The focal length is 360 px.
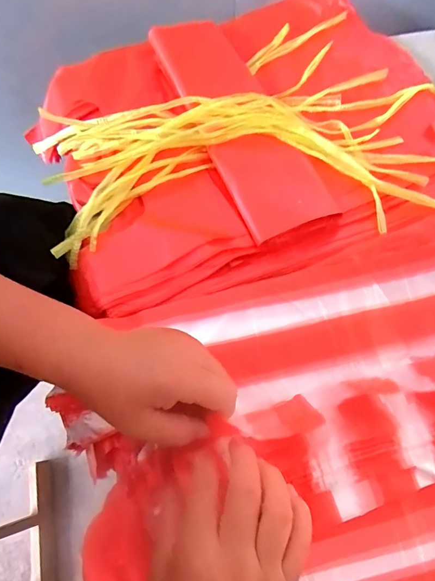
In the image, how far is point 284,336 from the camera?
1.165 feet

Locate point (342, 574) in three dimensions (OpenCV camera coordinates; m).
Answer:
(0.104, 0.235, 0.284)

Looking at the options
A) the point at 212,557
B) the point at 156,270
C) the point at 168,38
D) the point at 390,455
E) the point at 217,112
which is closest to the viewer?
the point at 212,557

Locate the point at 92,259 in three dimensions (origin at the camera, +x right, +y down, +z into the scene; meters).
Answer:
(-0.142, -0.035, 0.421)

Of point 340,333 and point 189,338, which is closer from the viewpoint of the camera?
point 189,338

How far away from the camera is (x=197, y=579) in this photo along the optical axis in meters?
0.215

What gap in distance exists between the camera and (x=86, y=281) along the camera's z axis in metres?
0.405

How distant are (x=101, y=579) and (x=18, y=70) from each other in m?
0.948

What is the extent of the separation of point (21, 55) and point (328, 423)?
90.5 cm

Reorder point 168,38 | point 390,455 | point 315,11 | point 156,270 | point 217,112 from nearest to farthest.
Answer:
point 390,455
point 156,270
point 217,112
point 168,38
point 315,11

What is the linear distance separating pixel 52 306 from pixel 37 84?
2.581ft

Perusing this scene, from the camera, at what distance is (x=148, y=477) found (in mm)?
302

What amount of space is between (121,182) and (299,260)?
9.03 inches

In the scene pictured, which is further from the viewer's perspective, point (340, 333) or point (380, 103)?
point (380, 103)

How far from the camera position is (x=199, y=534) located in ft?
0.739

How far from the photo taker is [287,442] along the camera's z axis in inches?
10.71

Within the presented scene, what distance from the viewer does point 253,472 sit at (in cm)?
24.0

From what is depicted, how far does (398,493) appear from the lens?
29.2 centimetres

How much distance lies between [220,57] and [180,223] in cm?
32.8

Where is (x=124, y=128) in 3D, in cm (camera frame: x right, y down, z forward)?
(-11.3, -19.7, 45.7)

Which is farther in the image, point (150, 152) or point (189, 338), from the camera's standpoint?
point (150, 152)

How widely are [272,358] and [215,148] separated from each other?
270 mm

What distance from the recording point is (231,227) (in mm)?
427
